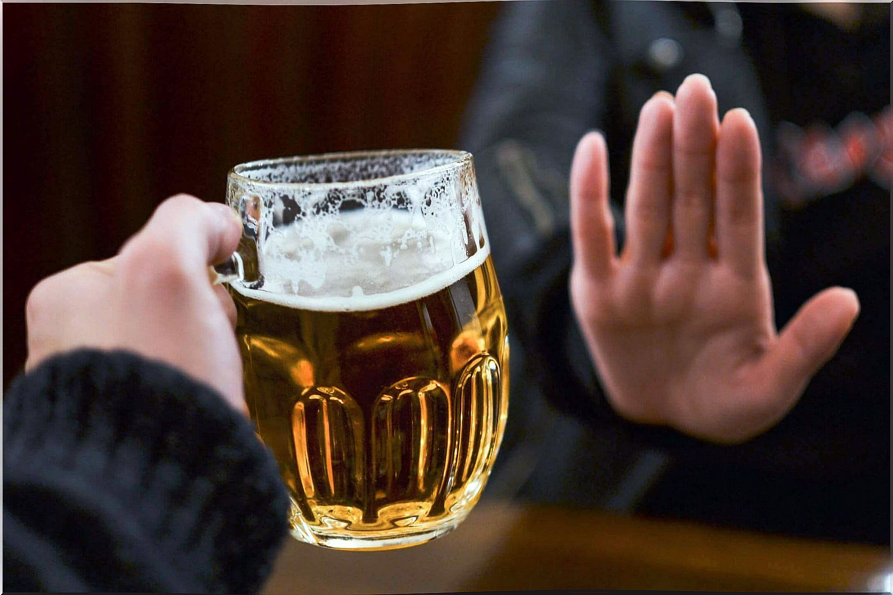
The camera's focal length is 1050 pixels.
How long is the beer mug at (371, 340) at its longest point? Answer: 142 mm
Measured side to side, is the beer mug at (371, 340) larger than 60 mm? Answer yes or no. Answer: yes
Tell me the distance from the camera to the beer mug at (371, 340). Answer: 366 mm
